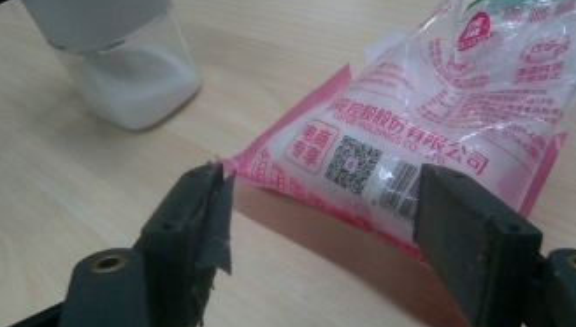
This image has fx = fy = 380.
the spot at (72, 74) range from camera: 0.253m
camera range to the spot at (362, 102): 0.179m
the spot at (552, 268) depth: 0.063m
